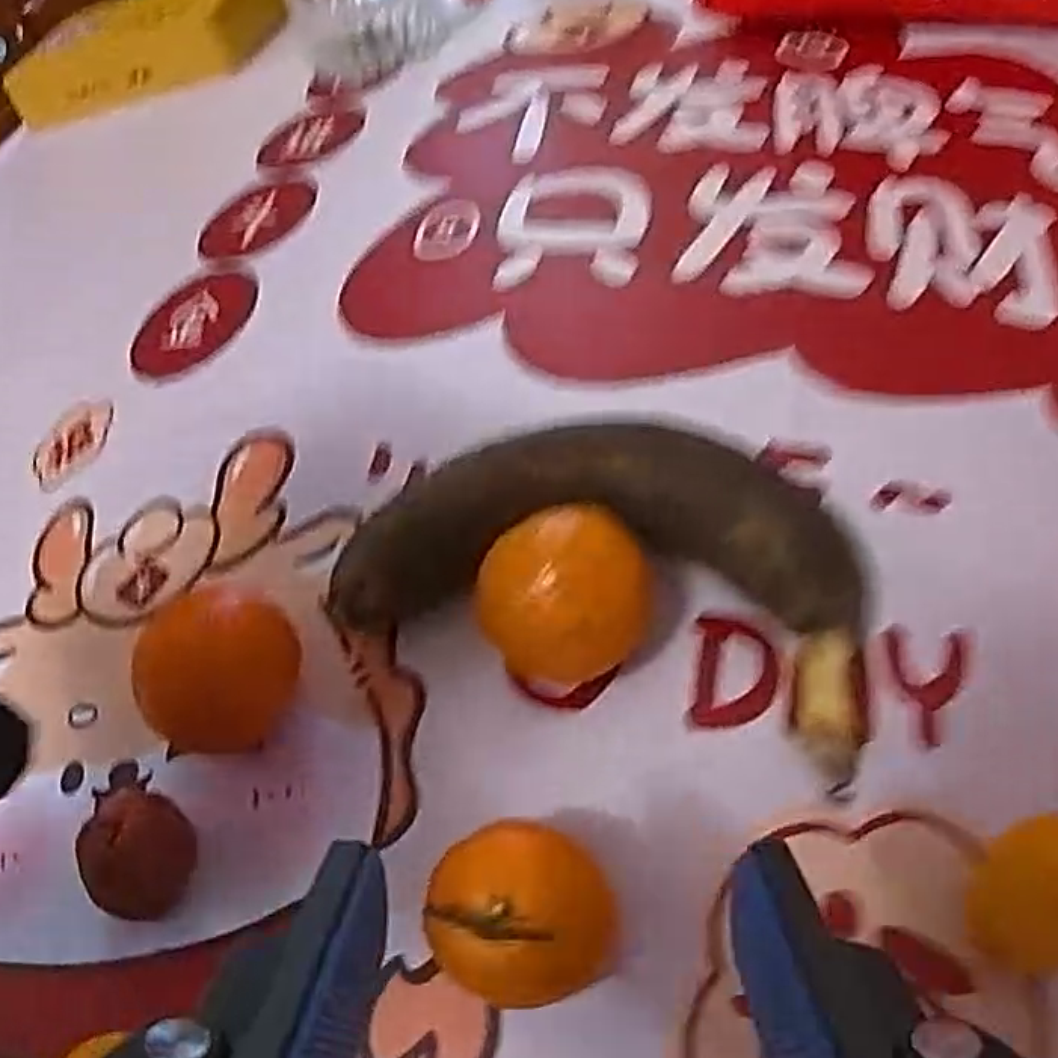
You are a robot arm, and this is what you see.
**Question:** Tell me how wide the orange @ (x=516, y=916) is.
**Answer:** Roughly 1.5 in

